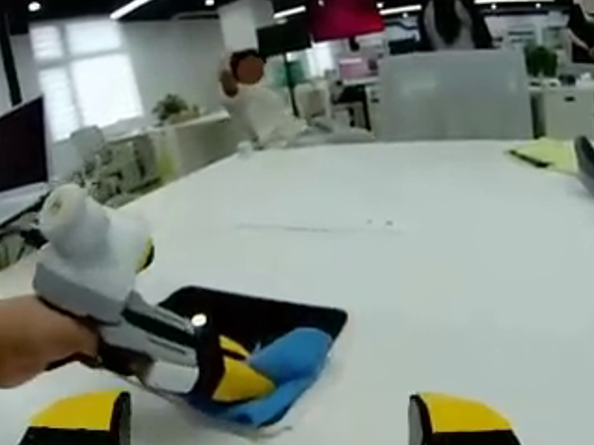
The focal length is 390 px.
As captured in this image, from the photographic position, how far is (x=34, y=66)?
3.782 m

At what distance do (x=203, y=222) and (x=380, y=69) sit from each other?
74.2cm

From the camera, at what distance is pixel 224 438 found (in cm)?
25.0

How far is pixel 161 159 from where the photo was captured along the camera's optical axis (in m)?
4.104

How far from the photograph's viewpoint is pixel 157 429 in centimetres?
26.2

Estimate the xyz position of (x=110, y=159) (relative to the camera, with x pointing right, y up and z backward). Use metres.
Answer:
(-2.126, 0.736, -4.120)

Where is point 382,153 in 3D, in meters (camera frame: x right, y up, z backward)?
(0.225, 0.178, -0.999)

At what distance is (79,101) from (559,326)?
5318mm

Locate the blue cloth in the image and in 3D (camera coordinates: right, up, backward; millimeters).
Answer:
(289, 369), at (-4, -111, -283)

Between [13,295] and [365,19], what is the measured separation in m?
2.925

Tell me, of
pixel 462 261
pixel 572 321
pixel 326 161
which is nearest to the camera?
pixel 572 321

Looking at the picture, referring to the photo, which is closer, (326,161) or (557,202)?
(557,202)

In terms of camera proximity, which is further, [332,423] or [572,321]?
[572,321]

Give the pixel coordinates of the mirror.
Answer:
(239, 311)

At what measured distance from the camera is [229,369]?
0.255m

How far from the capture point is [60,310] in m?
0.208

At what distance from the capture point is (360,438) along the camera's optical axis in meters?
0.235

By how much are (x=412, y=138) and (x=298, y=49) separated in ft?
9.984

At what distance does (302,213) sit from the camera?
0.672 metres
